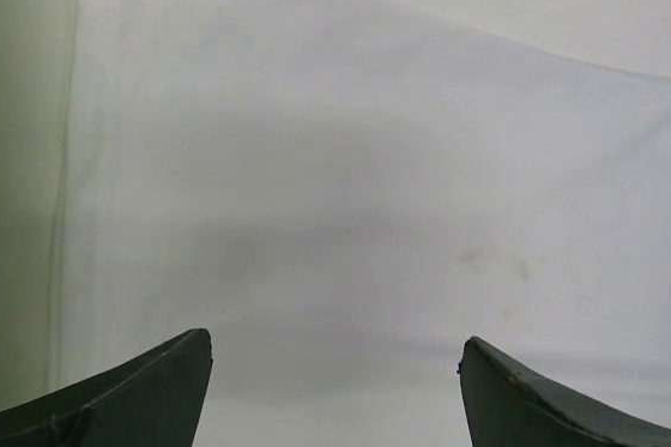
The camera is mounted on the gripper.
**Along the direction of approach, how far does the white cloth at (350,185) lie ahead of the tips?
1: 109 millimetres 2: 73 millimetres**
1

**Could you tell me how far to the left or right the white cloth at (350,185) is from the fingers (mm)?**
4 millimetres right

